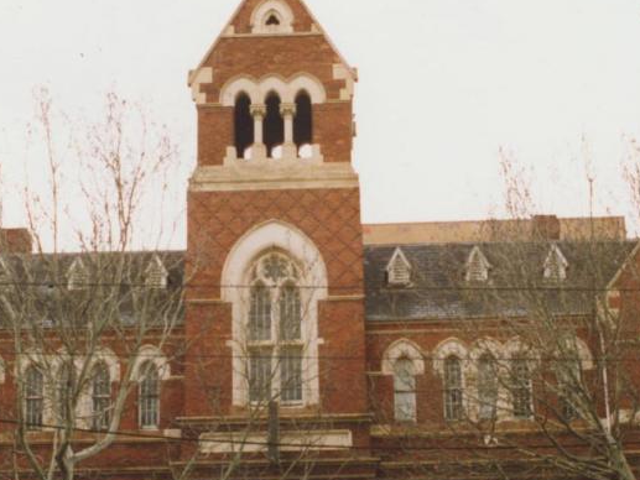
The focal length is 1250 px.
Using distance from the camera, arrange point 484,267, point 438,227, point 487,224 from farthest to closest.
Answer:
point 438,227, point 484,267, point 487,224

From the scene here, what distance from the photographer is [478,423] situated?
26.0 metres

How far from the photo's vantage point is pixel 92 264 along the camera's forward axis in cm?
2325

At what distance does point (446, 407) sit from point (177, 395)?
744 centimetres

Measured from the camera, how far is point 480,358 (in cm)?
2624

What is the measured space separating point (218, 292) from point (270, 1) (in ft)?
28.0

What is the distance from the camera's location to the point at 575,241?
26849 mm

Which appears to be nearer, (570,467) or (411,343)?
(570,467)

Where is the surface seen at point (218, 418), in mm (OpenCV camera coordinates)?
(-2268, 3996, 27771)

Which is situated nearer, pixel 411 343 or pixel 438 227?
pixel 411 343

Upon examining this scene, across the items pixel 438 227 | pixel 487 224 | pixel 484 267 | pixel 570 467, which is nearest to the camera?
pixel 570 467

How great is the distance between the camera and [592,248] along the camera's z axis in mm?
26094

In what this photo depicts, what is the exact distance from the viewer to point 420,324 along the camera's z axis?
35.1 metres

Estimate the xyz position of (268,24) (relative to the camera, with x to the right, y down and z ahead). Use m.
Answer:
(-1.45, -6.02, 35.07)

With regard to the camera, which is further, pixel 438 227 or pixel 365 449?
pixel 438 227

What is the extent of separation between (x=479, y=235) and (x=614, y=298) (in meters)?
4.64

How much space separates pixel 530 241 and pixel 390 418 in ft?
24.2

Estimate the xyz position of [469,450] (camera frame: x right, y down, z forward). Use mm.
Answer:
(3677, 5179, 30481)

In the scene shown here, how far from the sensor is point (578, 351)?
84.0 ft

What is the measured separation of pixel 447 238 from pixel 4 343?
102 feet

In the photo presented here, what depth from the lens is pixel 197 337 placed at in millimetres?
31692

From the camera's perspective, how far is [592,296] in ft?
87.2

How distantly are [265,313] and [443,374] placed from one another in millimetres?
5308
